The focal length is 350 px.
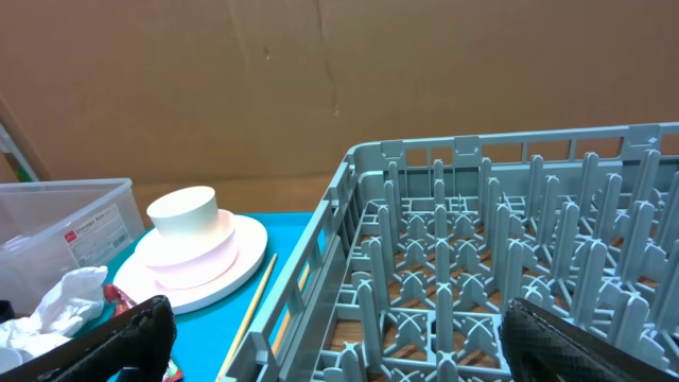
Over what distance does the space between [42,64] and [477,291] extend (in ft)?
2.886

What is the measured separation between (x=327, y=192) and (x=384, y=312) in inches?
5.01

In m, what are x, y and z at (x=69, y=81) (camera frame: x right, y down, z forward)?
(-0.541, -0.220, 0.690)

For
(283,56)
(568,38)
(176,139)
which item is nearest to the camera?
(568,38)

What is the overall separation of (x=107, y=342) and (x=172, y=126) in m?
0.693

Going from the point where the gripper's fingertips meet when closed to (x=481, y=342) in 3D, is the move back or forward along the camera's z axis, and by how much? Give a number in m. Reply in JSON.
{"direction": "forward", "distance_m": 0.179}

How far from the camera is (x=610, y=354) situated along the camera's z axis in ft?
0.205

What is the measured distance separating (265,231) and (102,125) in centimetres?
52.4

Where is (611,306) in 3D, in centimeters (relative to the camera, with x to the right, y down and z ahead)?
(22.5, 9.5, 27.8)

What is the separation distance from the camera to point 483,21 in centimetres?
48.1

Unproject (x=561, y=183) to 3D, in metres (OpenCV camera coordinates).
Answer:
(0.270, -0.008, 0.409)

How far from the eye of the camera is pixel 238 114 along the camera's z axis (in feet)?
2.086

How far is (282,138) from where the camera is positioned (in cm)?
64.0

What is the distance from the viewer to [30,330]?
1.046ft

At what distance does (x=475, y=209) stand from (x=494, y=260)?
0.123 m

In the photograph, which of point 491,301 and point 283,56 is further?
point 283,56

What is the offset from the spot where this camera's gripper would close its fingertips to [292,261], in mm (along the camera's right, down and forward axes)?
(-33, 20, 166)

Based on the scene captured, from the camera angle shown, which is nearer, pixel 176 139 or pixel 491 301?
pixel 491 301

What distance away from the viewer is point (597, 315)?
272 millimetres

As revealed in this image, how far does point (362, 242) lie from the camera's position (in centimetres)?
43.7

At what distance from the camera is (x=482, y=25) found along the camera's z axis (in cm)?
48.4

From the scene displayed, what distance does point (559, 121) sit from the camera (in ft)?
1.708

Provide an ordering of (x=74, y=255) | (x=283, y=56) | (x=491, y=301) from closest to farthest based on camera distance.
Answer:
1. (x=491, y=301)
2. (x=74, y=255)
3. (x=283, y=56)

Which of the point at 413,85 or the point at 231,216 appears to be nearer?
the point at 231,216

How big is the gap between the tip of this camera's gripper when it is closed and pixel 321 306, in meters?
0.210

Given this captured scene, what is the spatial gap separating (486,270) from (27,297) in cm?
50.7

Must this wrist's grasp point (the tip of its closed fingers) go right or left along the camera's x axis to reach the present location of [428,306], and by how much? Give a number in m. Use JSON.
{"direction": "right", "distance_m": 0.087}
